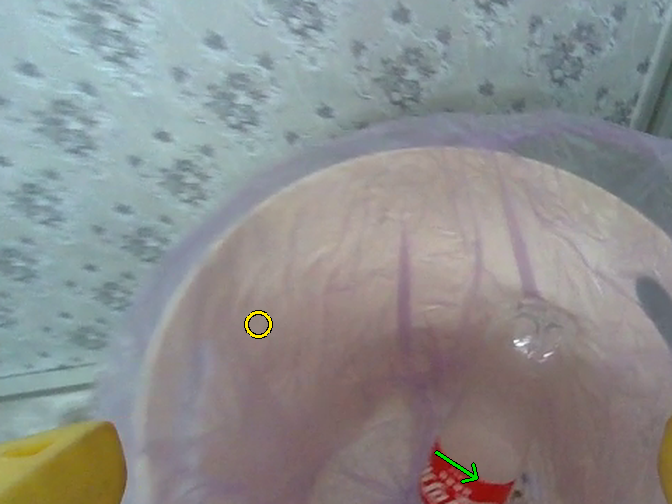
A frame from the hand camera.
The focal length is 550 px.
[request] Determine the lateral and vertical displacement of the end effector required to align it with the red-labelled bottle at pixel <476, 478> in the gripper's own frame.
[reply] Right: 6.0cm; down: 22.7cm.
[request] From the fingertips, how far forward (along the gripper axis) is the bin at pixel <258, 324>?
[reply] Roughly 21.2cm.
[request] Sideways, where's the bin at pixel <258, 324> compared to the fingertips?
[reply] Left: 7.9cm.
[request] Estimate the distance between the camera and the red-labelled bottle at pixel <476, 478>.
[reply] Roughly 36.4cm.
